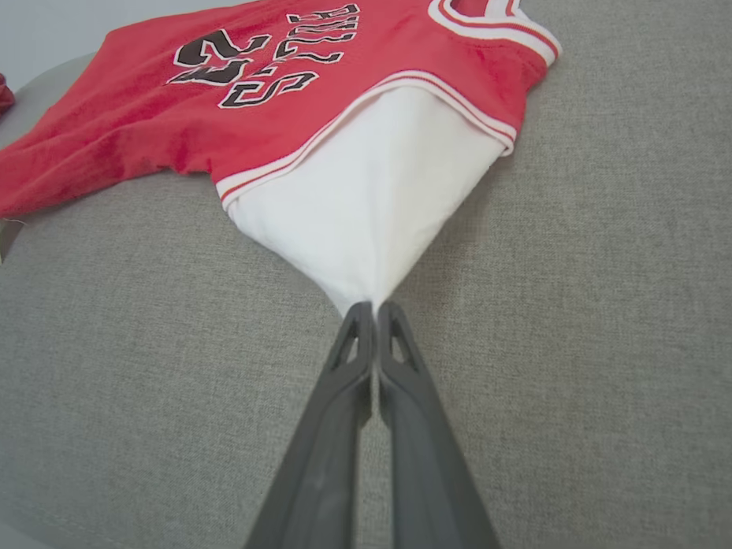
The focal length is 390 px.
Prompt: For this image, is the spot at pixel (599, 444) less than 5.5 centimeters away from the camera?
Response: No.

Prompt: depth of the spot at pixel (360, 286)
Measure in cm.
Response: Maybe 12.0 centimeters.

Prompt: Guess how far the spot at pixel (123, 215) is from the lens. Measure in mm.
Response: About 240 millimeters.

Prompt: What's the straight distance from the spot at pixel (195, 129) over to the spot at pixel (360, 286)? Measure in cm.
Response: My estimate is 17.1 centimeters.

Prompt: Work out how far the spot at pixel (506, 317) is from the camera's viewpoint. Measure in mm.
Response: It's about 145 millimeters away.

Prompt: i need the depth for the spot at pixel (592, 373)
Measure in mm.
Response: Depth: 130 millimeters.

